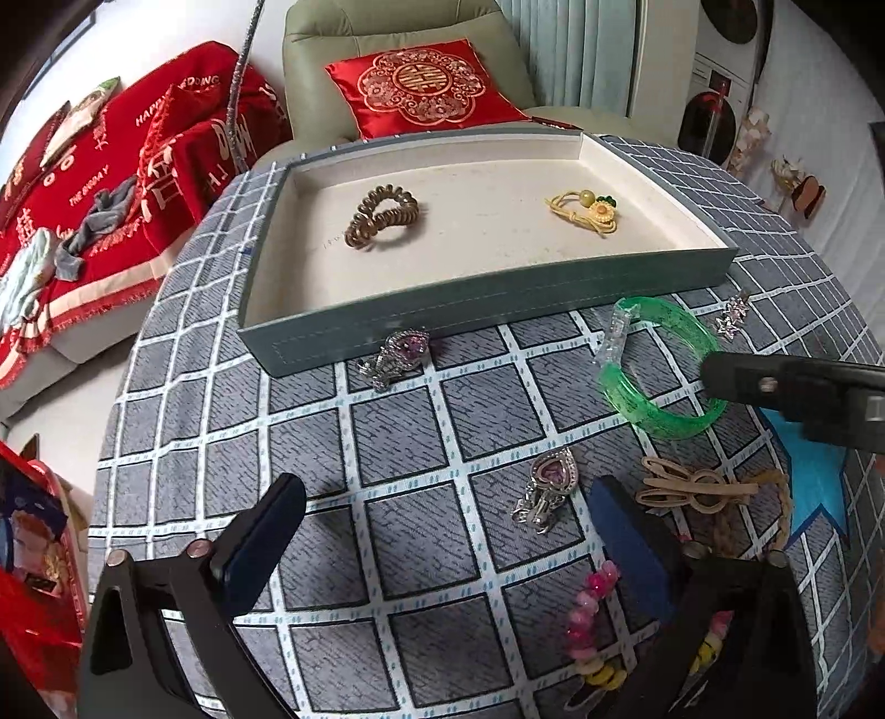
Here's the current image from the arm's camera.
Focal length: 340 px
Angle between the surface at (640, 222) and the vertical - 89°
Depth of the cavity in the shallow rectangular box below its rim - 3.0 cm
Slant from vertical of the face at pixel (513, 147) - 6°
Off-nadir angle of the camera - 36°
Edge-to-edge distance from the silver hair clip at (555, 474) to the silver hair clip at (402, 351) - 6.3 cm
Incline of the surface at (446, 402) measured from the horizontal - 0°
